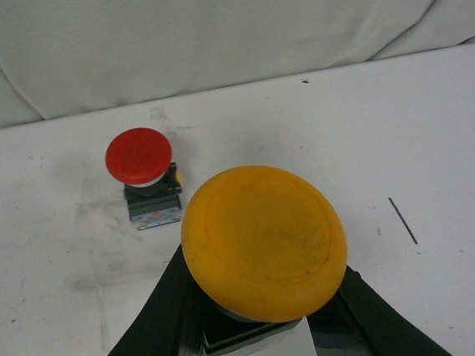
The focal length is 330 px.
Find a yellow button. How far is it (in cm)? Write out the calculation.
Position in the image: (263, 240)
Edge pixels: (182, 243), (345, 243)
Size in the image = 345 − 182 = 163 px
Physical size ≈ 3.5 cm
Distance from the camera = focal length × physical size / size in the image = 330 × 3.5 / 163 = 7.1 cm
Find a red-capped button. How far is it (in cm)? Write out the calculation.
Position in the image: (138, 154)
Edge pixels: (105, 156), (171, 156)
Size in the image = 171 − 105 = 66 px
Physical size ≈ 3.7 cm
Distance from the camera = focal length × physical size / size in the image = 330 × 3.7 / 66 = 18.5 cm
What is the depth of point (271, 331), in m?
0.079
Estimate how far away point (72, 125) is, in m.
0.298
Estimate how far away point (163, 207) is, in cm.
22.3
